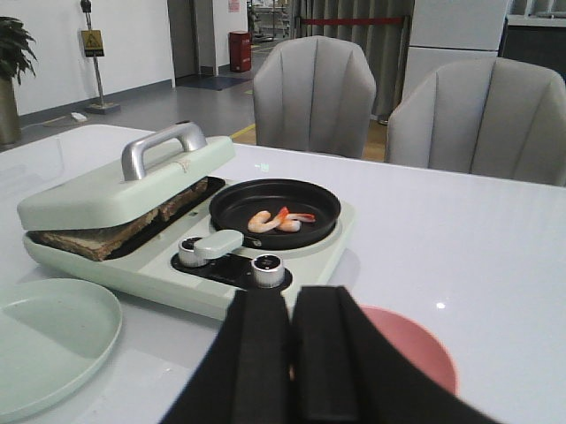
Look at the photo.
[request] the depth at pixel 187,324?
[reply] Close to 46 centimetres.
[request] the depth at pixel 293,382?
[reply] Close to 9 centimetres.
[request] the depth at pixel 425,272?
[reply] Close to 56 centimetres.
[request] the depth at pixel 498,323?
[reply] Close to 47 centimetres.
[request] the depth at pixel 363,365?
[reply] Close to 8 centimetres.
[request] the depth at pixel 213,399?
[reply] Close to 7 centimetres.
